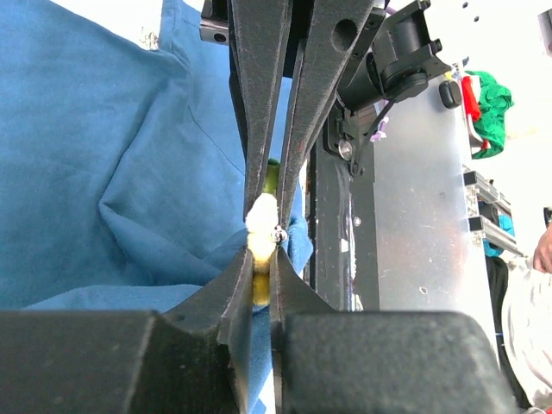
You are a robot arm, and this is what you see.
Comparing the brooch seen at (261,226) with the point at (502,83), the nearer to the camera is the brooch seen at (261,226).
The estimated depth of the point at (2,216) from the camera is 19.8 centimeters.
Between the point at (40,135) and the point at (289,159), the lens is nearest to the point at (289,159).
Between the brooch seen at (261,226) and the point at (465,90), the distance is 102.1 centimeters.
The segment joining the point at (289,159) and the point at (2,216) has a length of 18.2 centimeters.
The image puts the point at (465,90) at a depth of 93.7 centimeters.
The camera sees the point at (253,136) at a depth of 12.8 centimeters.
